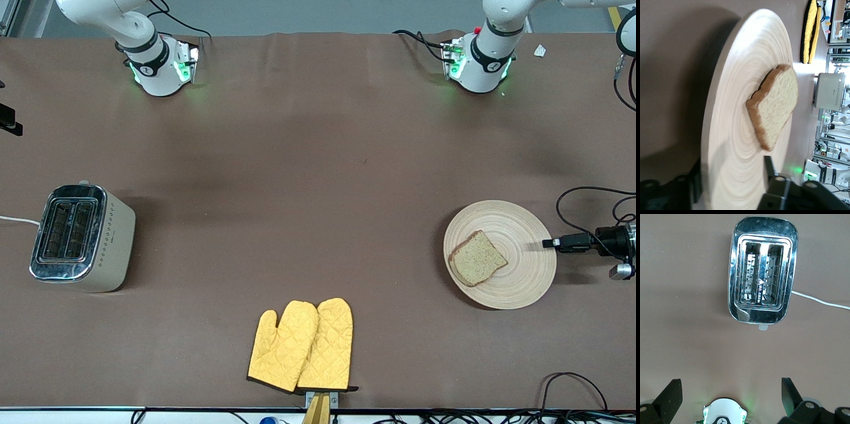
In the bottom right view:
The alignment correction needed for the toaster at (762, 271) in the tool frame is 2.3 inches to the right and 5.7 inches up.
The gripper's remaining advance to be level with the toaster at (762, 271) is 9.8 inches.
